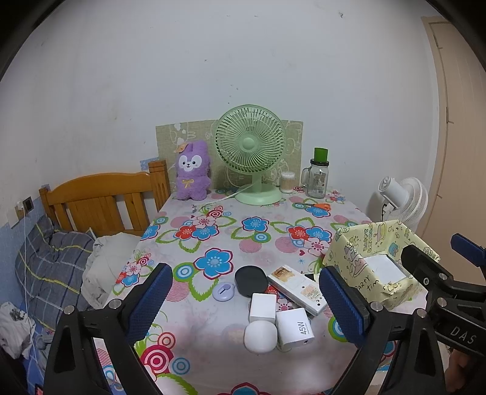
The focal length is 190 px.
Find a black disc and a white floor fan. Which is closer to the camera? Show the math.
Black disc: at (251, 279), depth ≈ 31.8 cm
White floor fan: at (400, 201), depth ≈ 64.9 cm
Comparison: 31.8 < 64.9
Answer: black disc
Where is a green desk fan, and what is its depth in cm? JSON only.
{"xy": [251, 152], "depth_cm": 50.8}
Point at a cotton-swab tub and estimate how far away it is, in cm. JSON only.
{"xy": [287, 182], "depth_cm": 70.3}
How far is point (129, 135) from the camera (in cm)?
63.1
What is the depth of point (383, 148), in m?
0.72
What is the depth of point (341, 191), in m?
0.82
